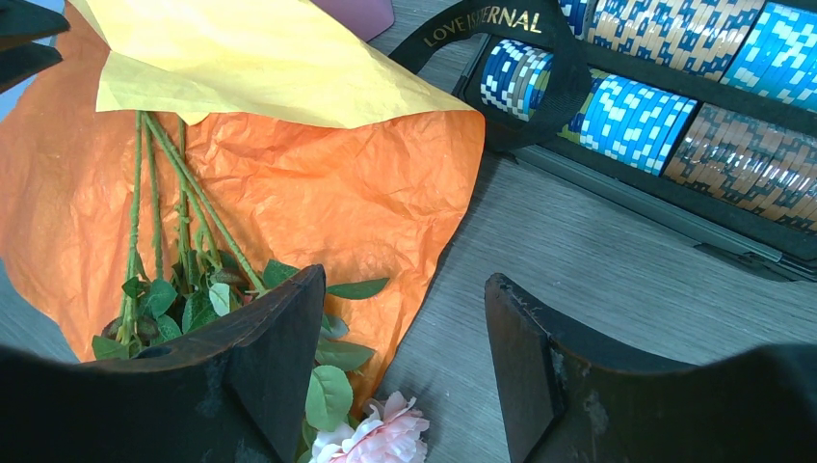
Decreasing the gripper's distance from the long green stem at (154, 127) requires a lateral move to the left.
Taking the long green stem at (154, 127) as reference, the orange paper at (341, 198) appears on the right side in the photo.
Sliding the orange paper at (341, 198) over to the long green stem at (154, 127) would move it in the image in this vertical direction: up.
